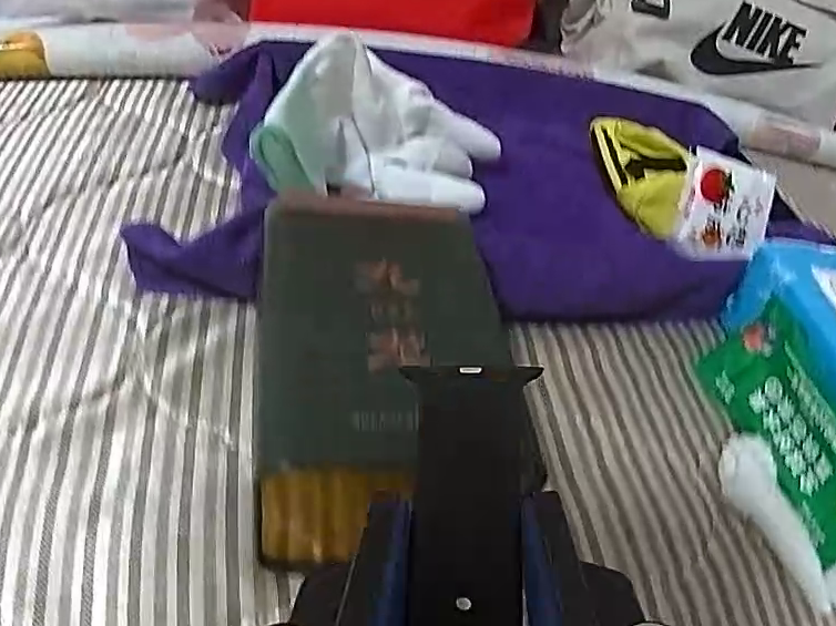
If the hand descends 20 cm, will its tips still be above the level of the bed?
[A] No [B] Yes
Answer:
A
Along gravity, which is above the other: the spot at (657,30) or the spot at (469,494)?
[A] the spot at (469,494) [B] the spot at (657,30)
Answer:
A
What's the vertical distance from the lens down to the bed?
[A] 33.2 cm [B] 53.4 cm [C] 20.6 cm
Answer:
C
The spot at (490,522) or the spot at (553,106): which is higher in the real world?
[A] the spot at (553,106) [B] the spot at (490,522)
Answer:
B
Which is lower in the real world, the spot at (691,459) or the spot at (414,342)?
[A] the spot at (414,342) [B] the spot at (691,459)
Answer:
B
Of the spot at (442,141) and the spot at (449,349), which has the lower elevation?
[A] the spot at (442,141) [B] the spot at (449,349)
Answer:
A
